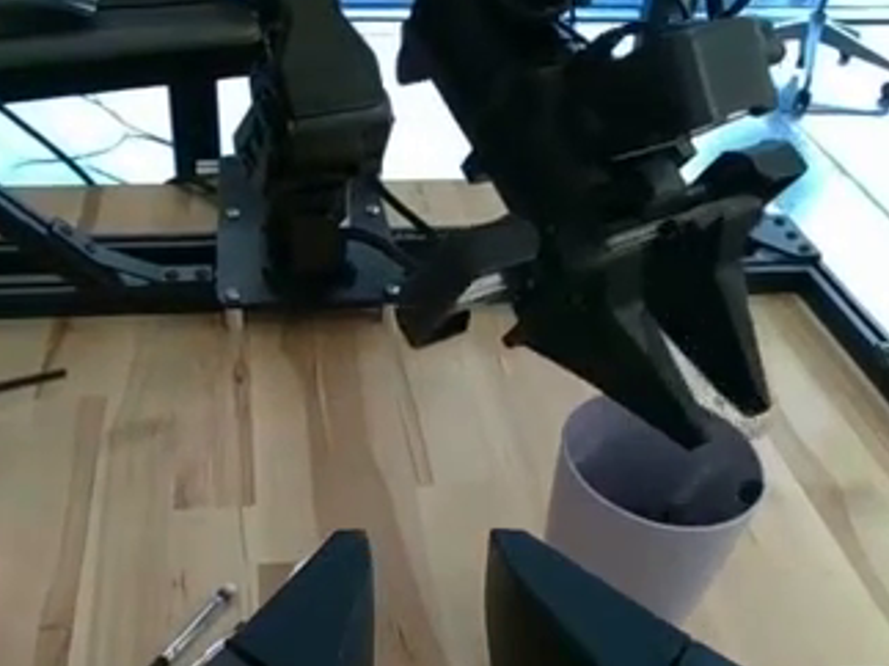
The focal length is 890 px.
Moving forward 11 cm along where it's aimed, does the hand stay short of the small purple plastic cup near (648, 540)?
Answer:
yes
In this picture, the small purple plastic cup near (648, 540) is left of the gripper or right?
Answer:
right
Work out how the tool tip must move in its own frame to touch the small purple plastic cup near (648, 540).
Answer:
right by 9.1 cm; down by 9.7 cm; forward by 17.8 cm
